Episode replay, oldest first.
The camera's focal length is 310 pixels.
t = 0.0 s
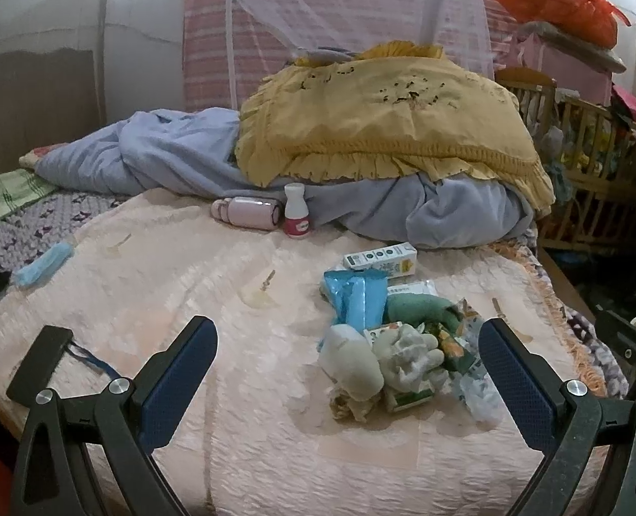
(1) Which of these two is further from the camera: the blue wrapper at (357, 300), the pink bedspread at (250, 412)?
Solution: blue wrapper
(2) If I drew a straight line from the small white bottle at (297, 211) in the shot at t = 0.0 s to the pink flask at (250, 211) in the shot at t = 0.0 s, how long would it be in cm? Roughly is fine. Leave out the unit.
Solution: 10
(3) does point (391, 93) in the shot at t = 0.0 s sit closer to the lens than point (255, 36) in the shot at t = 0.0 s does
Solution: Yes
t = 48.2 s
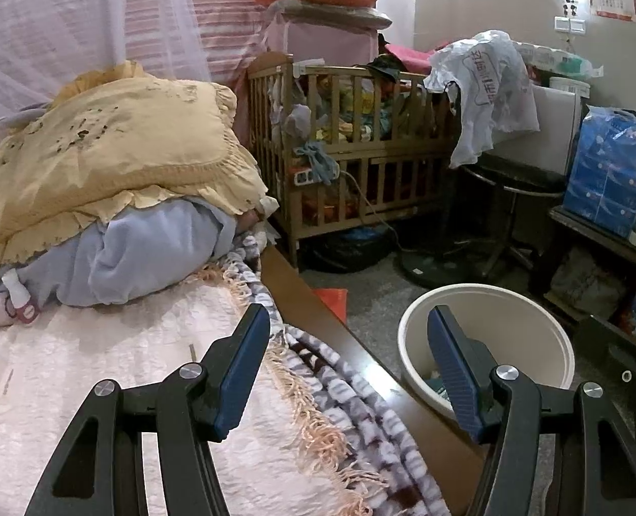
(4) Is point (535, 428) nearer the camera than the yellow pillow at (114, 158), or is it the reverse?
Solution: point (535, 428)
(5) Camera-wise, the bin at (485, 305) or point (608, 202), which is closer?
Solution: bin at (485, 305)
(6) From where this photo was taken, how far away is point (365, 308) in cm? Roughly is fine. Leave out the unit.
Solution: 113
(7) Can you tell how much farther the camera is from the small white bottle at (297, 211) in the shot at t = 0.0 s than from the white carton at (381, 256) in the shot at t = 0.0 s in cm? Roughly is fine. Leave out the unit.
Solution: 13
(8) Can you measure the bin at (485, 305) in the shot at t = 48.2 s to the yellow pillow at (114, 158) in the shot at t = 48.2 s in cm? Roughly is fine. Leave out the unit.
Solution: 66
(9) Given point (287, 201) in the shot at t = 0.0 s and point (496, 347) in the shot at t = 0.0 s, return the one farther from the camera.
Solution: point (287, 201) in the shot at t = 0.0 s
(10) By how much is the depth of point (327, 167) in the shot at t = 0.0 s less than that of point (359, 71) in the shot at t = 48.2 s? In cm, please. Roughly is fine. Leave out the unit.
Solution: 35
